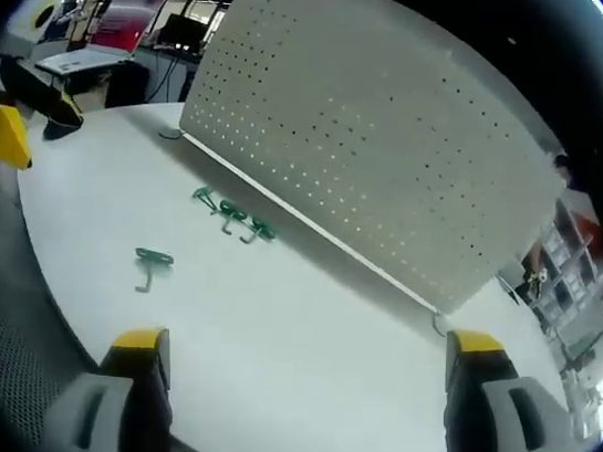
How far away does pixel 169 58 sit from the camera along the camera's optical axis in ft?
5.122

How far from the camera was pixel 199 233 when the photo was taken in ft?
0.928

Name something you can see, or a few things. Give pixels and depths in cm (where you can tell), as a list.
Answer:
- laptop (103,41)
- green hook (149,263): 21.3 cm

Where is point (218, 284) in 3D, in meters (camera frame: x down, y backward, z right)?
(0.065, -0.242, -0.092)

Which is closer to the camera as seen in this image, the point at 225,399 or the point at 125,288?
the point at 225,399

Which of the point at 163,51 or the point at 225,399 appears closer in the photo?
the point at 225,399

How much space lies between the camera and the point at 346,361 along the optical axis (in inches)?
9.34

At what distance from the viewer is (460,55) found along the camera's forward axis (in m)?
0.215

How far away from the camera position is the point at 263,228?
0.342m

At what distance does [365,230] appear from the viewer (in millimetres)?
389

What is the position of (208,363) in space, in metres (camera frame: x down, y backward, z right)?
(0.123, -0.171, -0.083)

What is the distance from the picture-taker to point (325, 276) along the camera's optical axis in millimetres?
338

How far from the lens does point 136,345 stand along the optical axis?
0.073 metres

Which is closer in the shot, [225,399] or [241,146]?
[225,399]

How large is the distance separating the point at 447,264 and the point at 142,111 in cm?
78.1

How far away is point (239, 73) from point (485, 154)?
1.443 feet

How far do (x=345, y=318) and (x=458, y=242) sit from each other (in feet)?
0.764

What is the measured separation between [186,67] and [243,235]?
7.293 ft
